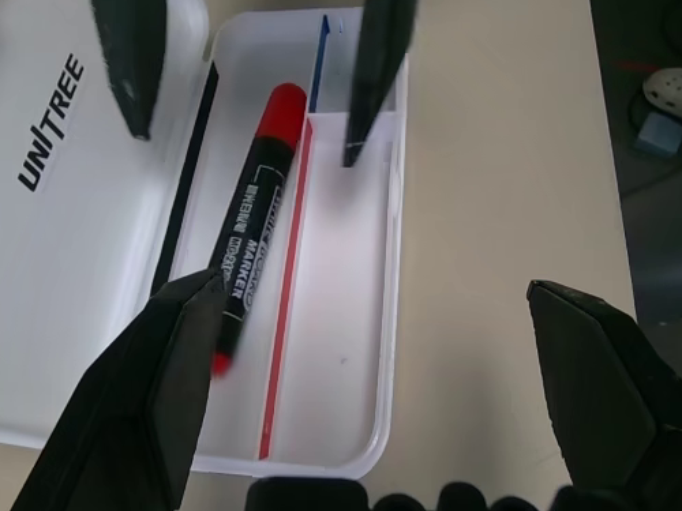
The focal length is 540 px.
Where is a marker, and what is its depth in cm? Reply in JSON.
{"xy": [250, 222], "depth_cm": 20.1}
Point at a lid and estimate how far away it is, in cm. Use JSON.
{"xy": [37, 203], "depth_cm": 17.2}
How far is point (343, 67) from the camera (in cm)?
24.4
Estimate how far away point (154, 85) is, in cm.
17.8
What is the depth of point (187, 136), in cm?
23.0
